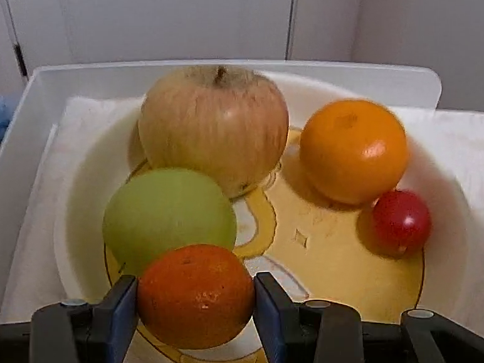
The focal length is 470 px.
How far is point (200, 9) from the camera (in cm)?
116.0
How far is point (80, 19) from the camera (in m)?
1.170
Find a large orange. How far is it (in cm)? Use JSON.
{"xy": [355, 150], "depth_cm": 21.8}
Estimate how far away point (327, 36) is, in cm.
122.1
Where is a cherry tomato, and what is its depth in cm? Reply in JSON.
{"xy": [400, 215], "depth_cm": 20.9}
